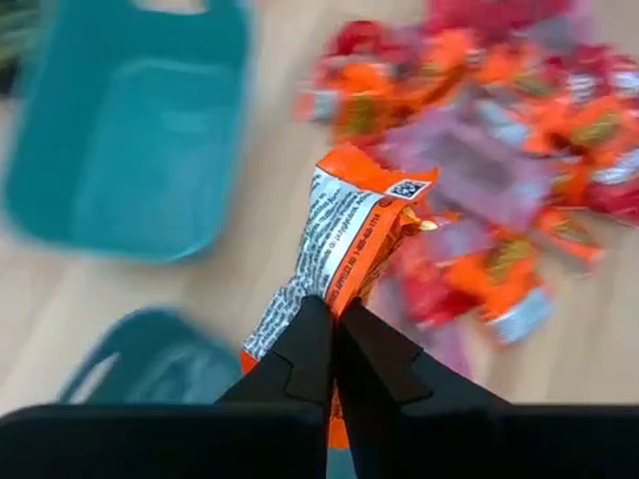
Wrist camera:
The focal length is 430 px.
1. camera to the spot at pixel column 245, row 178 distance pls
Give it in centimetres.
35.4 centimetres
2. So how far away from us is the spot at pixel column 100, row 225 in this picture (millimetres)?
332 millimetres
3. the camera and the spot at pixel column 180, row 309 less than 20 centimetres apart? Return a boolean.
False
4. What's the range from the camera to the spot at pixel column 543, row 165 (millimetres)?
338 millimetres
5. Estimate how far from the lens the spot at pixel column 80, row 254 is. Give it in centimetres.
33.0 centimetres
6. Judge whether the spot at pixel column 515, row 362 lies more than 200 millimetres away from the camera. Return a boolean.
True
